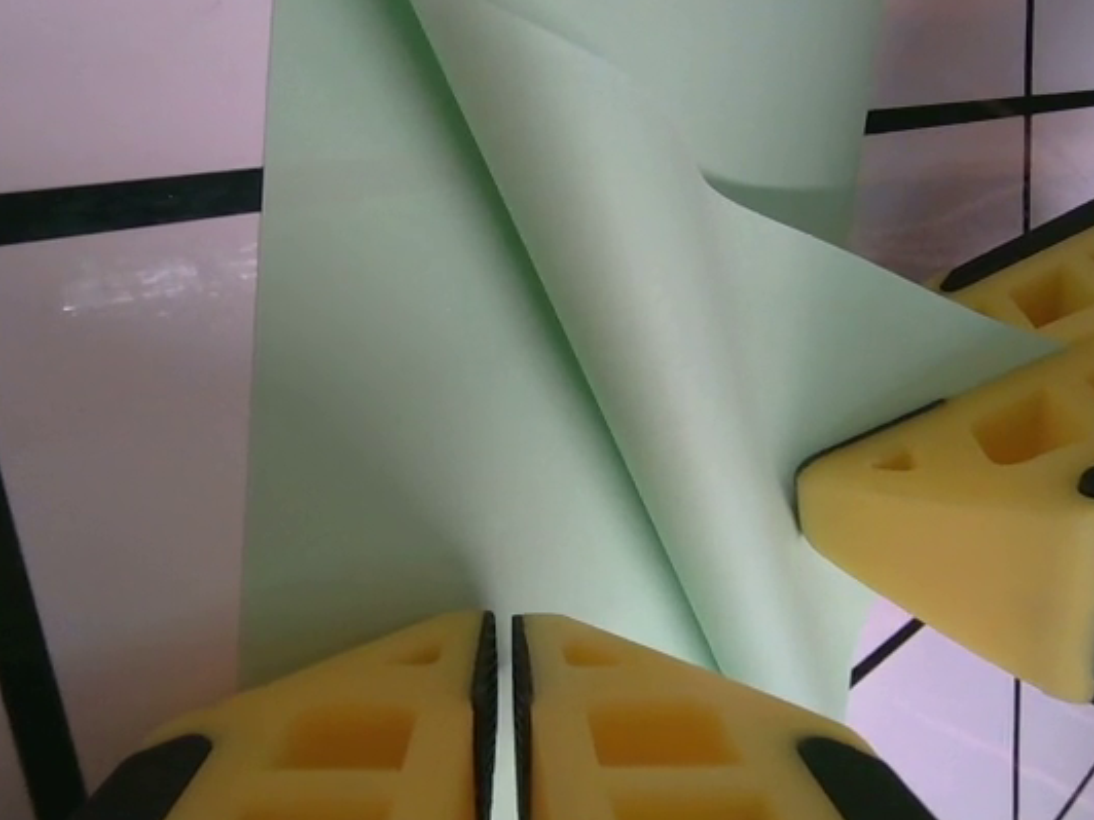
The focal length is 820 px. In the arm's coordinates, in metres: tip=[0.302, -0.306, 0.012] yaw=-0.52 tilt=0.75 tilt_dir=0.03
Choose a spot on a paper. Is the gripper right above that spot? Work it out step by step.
Paper: at (552, 375)
Where the gripper would land: (484, 639)
Error right in the picture ~ 0.009 m
Error up in the picture ~ 0.031 m
Picture right, in the arm's axes = (cos(yaw), sin(yaw)) = (cos(-0.52), sin(-0.52)) = (0.868, -0.497)
Picture up, in the arm's axes = (-sin(yaw), cos(yaw)) = (0.497, 0.868)
Move = error right * picture right + error up * picture up = 0.009 * (0.868, -0.497) + 0.031 * (0.497, 0.868) = (0.023, 0.022) m
Target = tip + move = (0.302, -0.306) + (0.023, 0.022) = (0.325, -0.284) m
Distance to move = sqrt(0.023**2 + 0.022**2) = 0.032 m
Lined up (within 0.02 m)? 0.032 >= 0.02, so no
